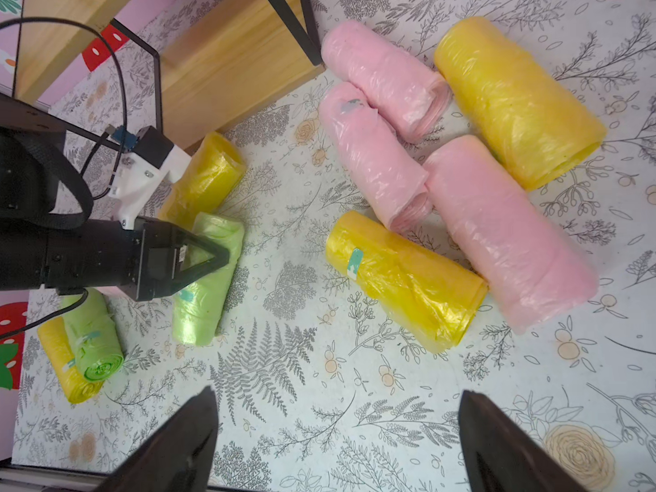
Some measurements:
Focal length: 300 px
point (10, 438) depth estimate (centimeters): 61.5
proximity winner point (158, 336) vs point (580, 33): point (580, 33)
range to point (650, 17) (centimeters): 22.1
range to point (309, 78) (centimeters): 36.8
